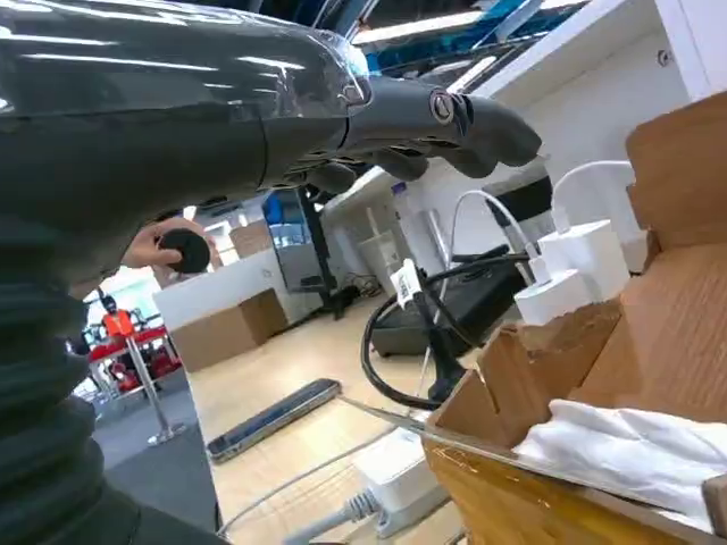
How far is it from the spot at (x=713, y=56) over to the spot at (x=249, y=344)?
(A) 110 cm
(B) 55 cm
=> A
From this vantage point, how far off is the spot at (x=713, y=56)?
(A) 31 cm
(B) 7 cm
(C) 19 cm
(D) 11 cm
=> A
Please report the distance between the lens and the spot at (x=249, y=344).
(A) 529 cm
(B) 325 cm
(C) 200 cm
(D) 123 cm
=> D
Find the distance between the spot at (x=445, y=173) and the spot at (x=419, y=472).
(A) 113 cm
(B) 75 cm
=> B
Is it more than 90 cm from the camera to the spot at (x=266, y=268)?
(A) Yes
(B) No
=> A
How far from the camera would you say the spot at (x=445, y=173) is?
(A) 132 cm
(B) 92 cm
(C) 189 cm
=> B
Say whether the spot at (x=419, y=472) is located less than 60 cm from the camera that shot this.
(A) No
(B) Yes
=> B
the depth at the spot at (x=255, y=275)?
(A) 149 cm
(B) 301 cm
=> A
